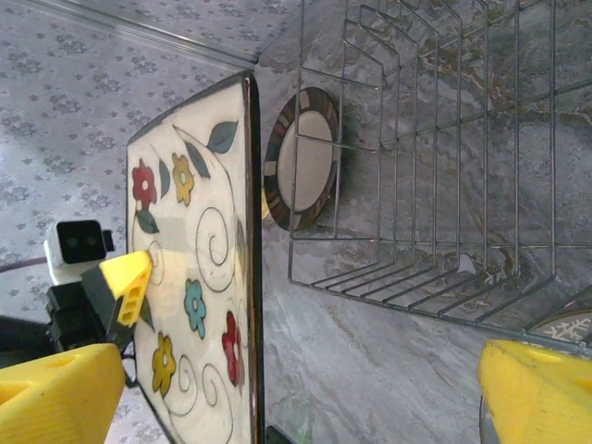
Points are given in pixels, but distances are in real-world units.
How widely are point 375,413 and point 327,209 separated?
0.891 feet

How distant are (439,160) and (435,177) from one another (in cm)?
1.8

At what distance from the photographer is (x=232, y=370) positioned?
0.176 metres

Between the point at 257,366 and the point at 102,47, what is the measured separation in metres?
0.777

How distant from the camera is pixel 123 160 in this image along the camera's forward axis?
718 millimetres

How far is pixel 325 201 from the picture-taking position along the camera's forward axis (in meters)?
0.506

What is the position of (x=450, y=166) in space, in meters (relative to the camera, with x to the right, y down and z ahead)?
(0.153, -0.057, 0.361)

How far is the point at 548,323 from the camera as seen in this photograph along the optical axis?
0.849 ft

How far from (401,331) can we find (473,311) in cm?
9.2

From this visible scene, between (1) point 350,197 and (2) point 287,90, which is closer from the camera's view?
(1) point 350,197

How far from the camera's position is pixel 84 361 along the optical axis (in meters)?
0.080

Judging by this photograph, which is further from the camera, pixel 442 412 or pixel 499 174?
pixel 442 412

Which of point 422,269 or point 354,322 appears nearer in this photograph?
point 422,269

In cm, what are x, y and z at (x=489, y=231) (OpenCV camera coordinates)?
(17.2, 0.8, 32.1)

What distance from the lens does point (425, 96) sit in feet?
1.295

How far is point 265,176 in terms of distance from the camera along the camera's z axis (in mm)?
660

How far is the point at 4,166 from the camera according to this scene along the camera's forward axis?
2.033 feet
